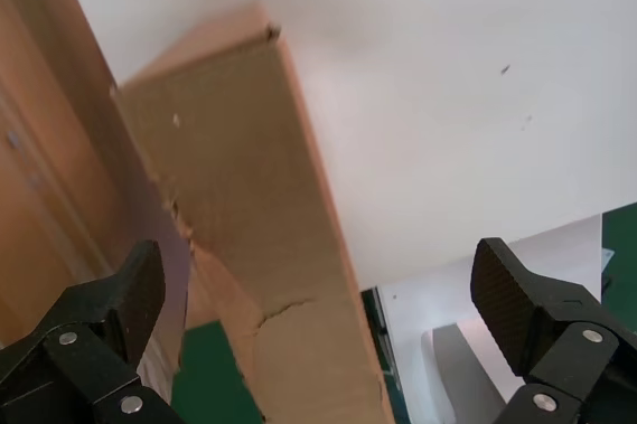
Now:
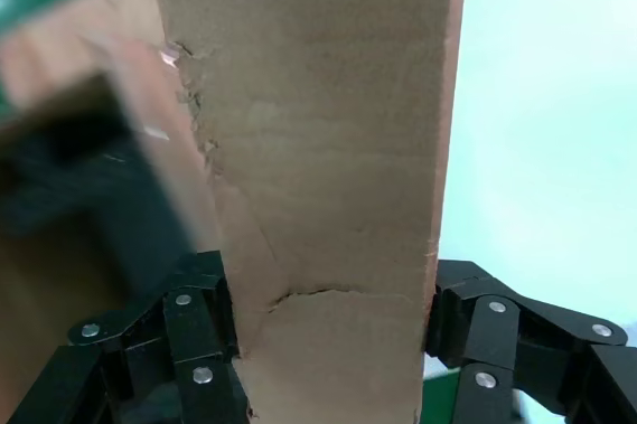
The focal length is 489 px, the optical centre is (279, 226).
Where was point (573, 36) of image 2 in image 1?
out of view
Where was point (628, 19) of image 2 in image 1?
out of view
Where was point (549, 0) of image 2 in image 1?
out of view
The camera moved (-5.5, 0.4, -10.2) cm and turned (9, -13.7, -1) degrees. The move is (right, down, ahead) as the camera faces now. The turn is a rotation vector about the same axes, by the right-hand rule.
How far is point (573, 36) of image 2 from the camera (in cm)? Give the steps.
Same point in image 1: out of view, so can't triangulate
Depth by eye ≈ 50.0 cm
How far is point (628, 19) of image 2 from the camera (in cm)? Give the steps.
Same point in image 1: out of view, so can't triangulate
Depth by eye ≈ 48.8 cm
